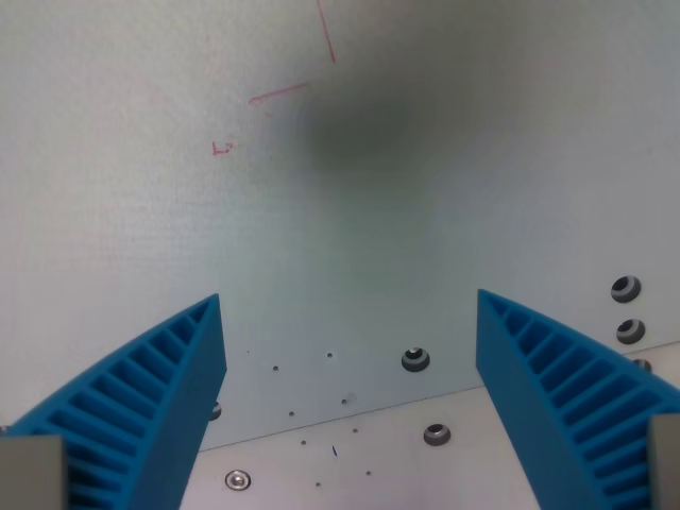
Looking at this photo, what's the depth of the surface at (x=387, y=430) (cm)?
35 cm.
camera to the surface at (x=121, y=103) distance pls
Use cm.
27 cm.
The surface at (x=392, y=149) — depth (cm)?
28 cm.
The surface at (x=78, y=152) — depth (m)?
0.28 m.
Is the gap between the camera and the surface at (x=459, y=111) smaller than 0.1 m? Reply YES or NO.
NO.
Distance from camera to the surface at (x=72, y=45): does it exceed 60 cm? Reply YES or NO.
NO.
